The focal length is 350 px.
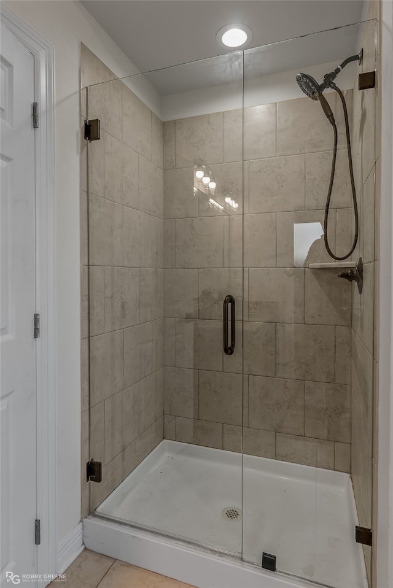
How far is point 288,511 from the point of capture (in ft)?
5.24

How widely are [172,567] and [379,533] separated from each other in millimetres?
854

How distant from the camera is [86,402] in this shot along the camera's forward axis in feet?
5.44

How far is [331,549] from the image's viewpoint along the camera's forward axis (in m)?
1.44

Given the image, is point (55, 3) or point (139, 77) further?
point (139, 77)

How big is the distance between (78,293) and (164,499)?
1.09 m

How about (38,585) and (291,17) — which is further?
(291,17)

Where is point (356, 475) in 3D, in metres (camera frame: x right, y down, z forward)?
(0.74, 0.84, 1.61)

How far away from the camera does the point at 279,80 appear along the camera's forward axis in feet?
5.24

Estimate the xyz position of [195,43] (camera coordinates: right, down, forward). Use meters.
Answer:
(0.00, -1.34, 1.85)

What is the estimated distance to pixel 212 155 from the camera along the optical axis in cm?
168

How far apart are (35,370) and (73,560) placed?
2.98 ft

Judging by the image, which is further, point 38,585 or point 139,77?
point 139,77

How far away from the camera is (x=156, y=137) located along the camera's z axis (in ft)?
5.79

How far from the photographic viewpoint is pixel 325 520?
1.54 metres

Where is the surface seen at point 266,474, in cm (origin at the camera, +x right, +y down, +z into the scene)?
(34, 87, 168)

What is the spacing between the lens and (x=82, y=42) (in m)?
1.61

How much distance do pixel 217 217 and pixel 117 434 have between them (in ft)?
3.96

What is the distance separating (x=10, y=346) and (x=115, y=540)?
103 centimetres

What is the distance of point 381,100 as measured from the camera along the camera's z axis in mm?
1211

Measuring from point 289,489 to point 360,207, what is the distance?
1361 millimetres
